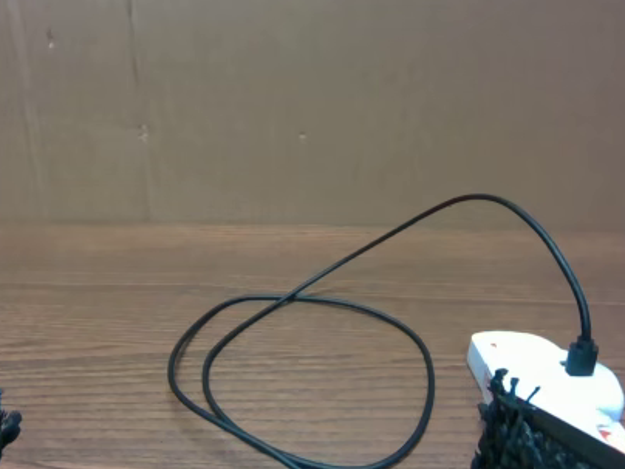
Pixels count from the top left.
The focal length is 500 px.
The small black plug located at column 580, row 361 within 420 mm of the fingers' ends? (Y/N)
Y

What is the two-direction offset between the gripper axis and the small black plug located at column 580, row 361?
193 mm right, 114 mm down

